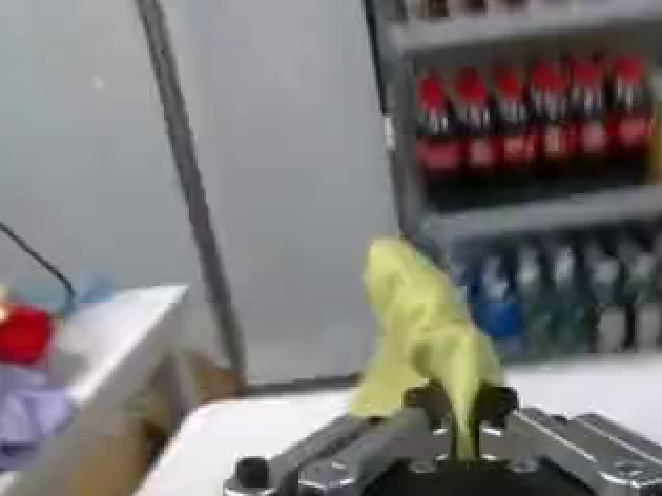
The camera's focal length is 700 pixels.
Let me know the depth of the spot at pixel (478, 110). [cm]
127.0

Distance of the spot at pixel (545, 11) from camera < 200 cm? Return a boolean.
true

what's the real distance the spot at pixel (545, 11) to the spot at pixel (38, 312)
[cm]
92.1

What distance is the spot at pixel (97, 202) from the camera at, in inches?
82.6

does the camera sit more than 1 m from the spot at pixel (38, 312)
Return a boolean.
false

